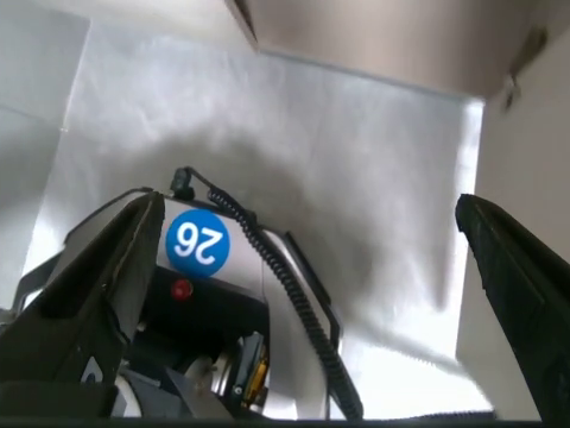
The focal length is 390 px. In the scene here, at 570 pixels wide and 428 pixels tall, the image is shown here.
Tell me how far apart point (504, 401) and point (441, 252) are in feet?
1.021

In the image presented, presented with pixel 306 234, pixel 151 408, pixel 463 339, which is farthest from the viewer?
pixel 306 234

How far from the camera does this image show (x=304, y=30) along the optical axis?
1.750ft

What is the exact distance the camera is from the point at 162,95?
0.831 meters

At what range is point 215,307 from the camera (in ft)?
1.788

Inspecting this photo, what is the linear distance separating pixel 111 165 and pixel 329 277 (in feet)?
1.738

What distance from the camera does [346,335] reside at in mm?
758

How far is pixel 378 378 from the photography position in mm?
749

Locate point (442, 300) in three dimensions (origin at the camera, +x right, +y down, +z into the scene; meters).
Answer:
(0.292, 0.160, 0.725)

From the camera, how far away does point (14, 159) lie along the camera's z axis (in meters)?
0.803

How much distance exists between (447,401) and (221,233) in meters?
0.538

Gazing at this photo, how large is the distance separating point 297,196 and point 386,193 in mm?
172

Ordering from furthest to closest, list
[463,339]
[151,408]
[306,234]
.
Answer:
[306,234]
[463,339]
[151,408]

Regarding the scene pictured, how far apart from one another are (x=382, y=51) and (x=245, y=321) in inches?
16.25

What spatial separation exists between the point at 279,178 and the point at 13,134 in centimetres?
54.6

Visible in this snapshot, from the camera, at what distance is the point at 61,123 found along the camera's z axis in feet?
2.875

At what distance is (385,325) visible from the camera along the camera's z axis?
2.443 feet

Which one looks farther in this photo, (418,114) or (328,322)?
(418,114)

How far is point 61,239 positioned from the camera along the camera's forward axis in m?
0.881

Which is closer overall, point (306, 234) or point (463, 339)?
point (463, 339)

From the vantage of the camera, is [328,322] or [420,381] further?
[420,381]

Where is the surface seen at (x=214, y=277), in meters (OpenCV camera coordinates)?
(-0.100, 0.089, 0.549)

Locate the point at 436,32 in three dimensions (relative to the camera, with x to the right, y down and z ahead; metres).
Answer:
(0.174, -0.208, 0.446)
